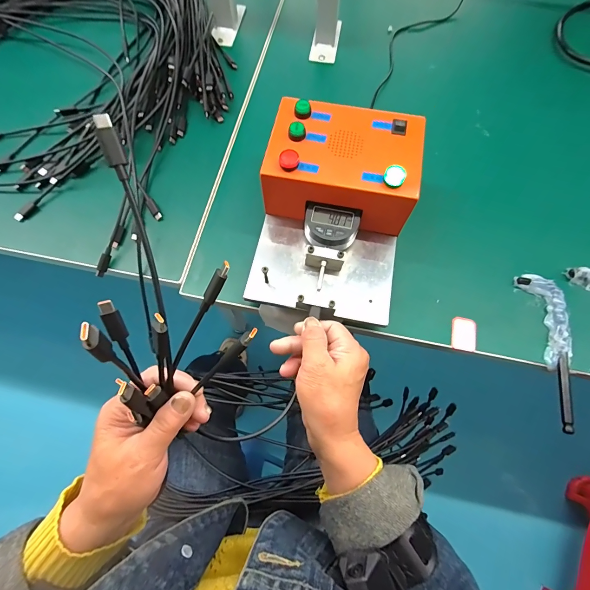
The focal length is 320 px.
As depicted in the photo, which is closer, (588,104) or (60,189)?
(60,189)

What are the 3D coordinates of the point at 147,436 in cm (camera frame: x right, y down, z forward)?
(-9.7, 9.3, 21.3)

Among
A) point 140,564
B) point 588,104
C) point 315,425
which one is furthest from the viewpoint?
point 588,104

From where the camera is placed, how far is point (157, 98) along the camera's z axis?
0.441m

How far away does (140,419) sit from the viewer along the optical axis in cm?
21.6

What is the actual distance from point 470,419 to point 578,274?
1252 millimetres

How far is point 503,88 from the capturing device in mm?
544

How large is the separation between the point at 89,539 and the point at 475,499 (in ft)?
5.046

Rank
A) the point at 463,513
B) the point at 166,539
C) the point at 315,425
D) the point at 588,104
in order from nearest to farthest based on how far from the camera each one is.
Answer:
the point at 166,539 < the point at 315,425 < the point at 588,104 < the point at 463,513

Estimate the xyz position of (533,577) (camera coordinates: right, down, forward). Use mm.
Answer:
(712, 845, 969)

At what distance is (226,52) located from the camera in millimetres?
498

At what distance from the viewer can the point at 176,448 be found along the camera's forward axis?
0.494 meters

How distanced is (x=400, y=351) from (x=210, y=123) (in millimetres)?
1478

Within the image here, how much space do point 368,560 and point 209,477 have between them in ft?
1.001

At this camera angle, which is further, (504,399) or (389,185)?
(504,399)

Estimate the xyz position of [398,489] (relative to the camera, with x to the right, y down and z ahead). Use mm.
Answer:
(81, 153, 255)

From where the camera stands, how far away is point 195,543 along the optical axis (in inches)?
8.80

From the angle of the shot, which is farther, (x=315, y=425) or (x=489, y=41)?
(x=489, y=41)

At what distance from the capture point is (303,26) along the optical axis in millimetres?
527

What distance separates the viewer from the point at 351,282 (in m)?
0.339

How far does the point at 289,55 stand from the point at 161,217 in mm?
340

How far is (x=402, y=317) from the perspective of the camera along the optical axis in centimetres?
68.1

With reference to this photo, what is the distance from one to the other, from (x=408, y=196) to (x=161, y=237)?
280mm
